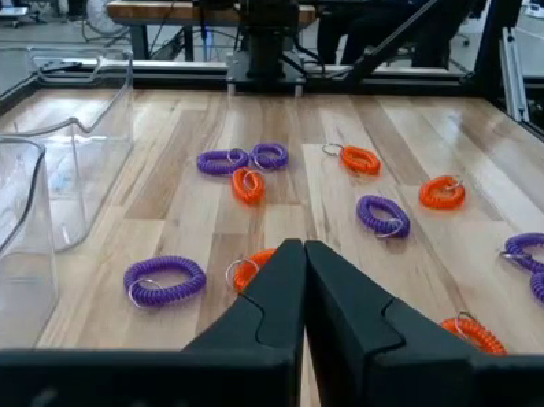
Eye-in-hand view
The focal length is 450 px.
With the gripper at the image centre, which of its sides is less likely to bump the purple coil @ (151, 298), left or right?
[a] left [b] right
b
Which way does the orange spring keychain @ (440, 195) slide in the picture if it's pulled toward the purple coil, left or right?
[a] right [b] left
b
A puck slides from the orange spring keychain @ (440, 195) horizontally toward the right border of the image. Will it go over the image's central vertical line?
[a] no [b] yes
a
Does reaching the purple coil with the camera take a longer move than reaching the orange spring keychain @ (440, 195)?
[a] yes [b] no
b
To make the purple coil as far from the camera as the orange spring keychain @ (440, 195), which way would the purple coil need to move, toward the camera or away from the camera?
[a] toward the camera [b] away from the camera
b
